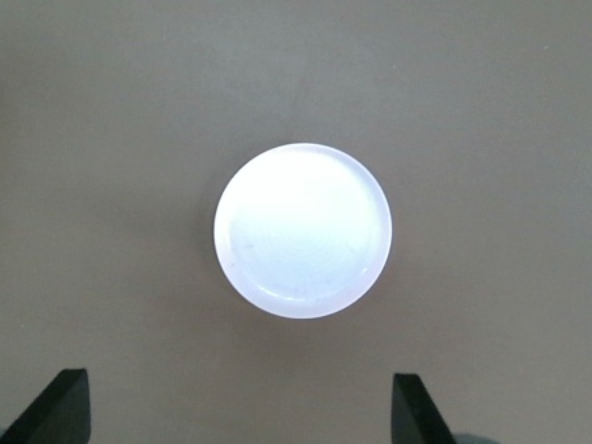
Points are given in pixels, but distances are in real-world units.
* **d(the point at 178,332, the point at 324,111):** 28.9 cm
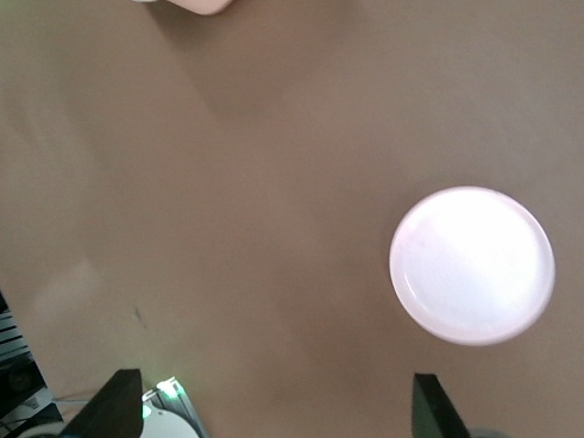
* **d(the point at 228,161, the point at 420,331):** 35.3 cm
